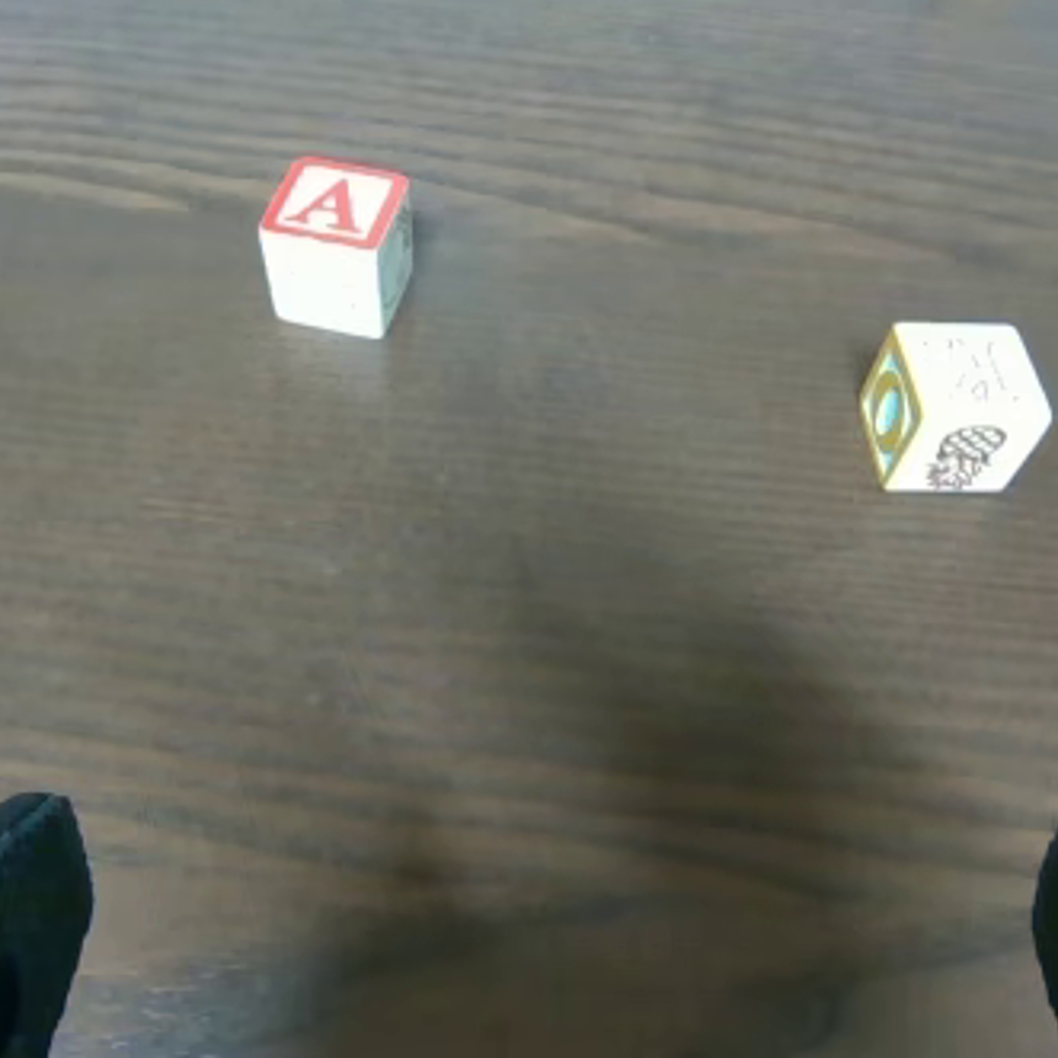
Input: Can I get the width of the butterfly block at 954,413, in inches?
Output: 1.7
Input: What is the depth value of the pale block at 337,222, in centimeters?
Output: 25.1
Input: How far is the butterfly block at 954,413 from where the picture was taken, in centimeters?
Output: 23.0
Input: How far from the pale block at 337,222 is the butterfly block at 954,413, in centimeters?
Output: 15.1
